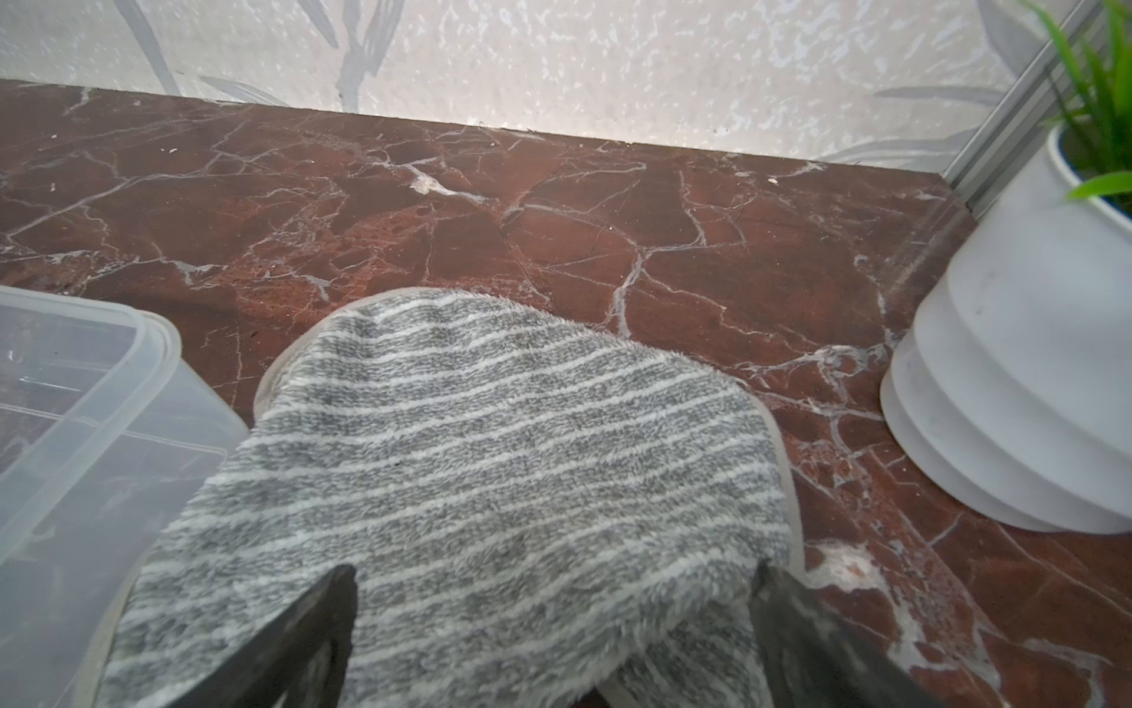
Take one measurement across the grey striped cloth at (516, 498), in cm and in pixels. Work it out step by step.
Real size ≈ 22.5 cm
Edges: (194, 498), (792, 498)
Size in the image = 792 − 194 = 598 px
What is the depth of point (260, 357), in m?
0.220
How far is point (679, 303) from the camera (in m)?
0.254
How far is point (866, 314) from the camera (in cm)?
25.2
